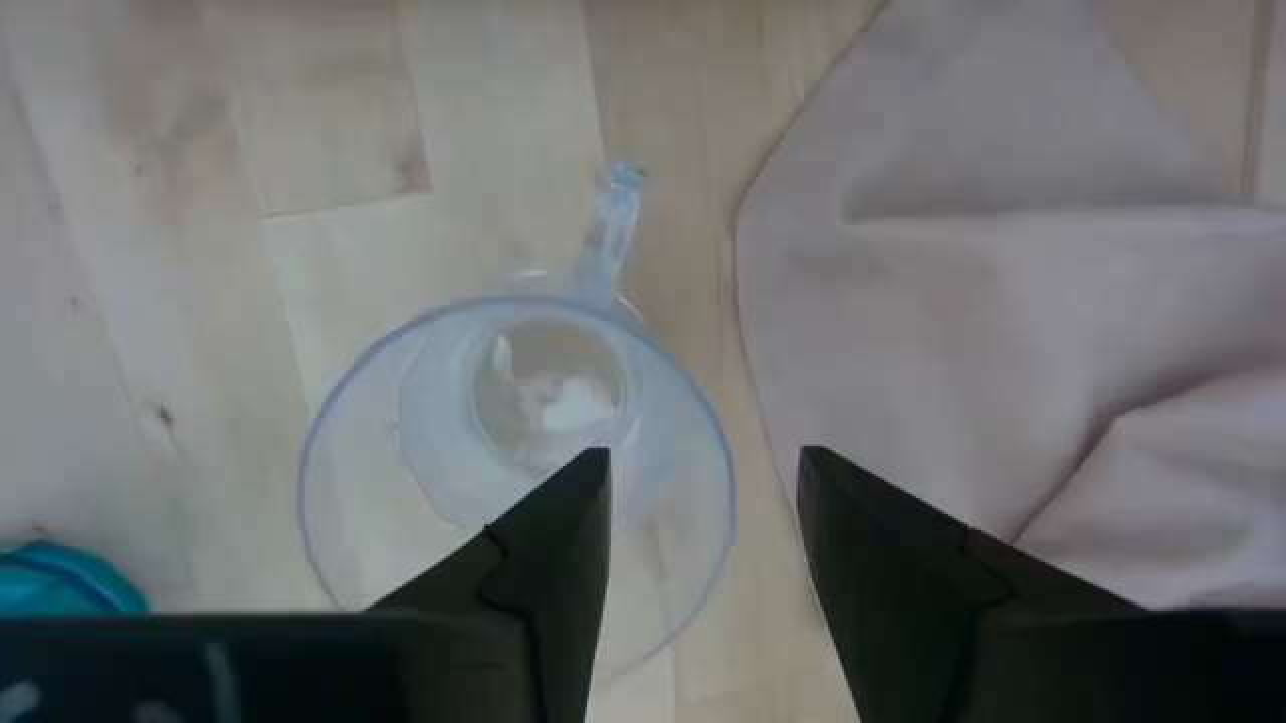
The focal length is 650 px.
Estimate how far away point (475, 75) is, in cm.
16.8
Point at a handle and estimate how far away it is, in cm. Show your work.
Pixel: (599, 264)
Endpoints: (589, 302), (632, 166)
Size in the image = sqrt((632 - 589)^2 + (302 - 166)^2) = 143 px
Real size: about 3.9 cm
Depth = focal length * real size / size in the image = 650 * 3.9 / 143 = 17.7 cm
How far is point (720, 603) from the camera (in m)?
0.21
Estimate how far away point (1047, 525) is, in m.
0.20
